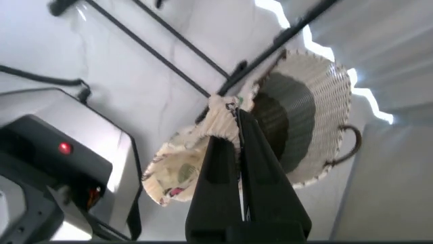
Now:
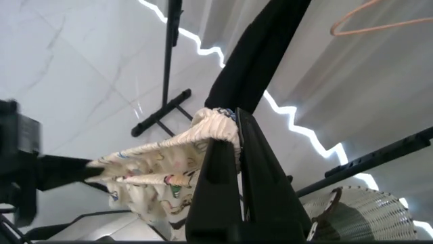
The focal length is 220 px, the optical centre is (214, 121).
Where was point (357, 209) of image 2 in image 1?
[304, 82]
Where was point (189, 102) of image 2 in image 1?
out of view
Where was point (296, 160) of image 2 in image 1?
[252, 45]
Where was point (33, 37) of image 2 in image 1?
out of view
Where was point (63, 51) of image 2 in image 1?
out of view
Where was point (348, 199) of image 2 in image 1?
[295, 71]
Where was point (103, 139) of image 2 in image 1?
[12, 18]
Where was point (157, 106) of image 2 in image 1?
out of view
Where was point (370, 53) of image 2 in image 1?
out of view
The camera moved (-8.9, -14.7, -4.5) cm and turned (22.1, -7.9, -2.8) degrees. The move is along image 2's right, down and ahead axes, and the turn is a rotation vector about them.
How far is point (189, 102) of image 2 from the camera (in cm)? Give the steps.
Same point in image 1: out of view, so can't triangulate
Estimated depth ≈ 120.7 cm
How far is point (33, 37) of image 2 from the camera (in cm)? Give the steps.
Same point in image 1: out of view, so can't triangulate
Estimated depth ≈ 117.3 cm
